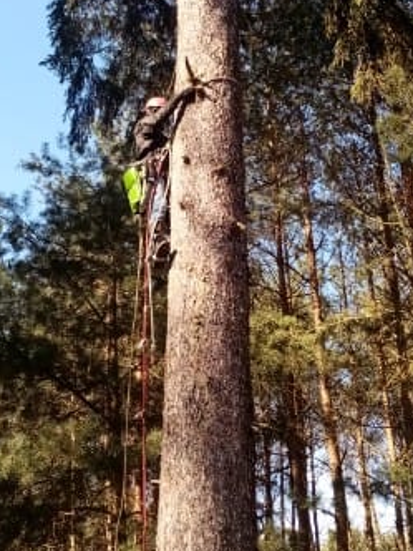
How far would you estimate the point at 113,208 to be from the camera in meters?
9.90

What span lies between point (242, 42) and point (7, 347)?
5.40 m

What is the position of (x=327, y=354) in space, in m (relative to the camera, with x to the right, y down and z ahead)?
(1.42, 0.91, 8.61)

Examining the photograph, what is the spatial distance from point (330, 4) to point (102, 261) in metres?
5.18

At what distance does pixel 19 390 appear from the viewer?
9.61 metres

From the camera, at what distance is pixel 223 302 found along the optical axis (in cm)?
342

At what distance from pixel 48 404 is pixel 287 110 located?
5.57 m

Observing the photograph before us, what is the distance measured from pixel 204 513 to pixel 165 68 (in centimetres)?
545

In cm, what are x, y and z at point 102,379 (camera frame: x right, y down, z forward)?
(-138, 135, 963)

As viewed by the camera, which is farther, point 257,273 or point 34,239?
point 257,273

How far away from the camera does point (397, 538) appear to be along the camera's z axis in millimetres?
15713

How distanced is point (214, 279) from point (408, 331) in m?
6.02

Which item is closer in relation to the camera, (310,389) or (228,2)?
(228,2)

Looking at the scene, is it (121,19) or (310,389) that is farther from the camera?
(310,389)

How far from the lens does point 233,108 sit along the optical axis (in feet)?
12.8

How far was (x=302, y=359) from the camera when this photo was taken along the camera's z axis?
8.75 meters

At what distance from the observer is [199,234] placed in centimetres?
355

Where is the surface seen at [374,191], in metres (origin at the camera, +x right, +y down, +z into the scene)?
(2.50, -1.26, 10.72)

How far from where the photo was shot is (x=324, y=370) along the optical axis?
880 cm

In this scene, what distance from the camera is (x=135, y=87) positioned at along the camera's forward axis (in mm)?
9046

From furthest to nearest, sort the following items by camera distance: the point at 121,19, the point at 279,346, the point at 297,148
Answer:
the point at 297,148
the point at 279,346
the point at 121,19

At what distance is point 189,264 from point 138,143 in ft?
6.14

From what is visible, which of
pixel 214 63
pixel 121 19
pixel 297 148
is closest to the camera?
pixel 214 63
